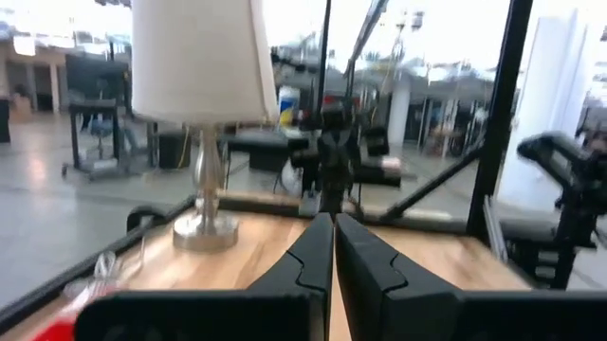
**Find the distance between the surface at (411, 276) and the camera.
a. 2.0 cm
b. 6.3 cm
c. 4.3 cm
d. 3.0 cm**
b.

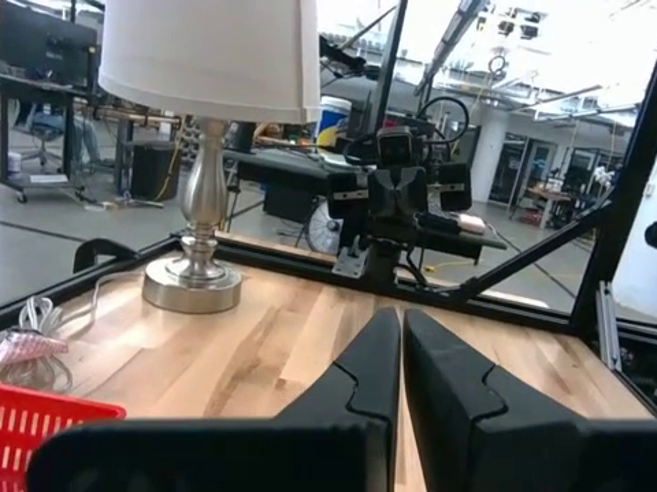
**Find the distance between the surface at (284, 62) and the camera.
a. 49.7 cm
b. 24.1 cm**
a.

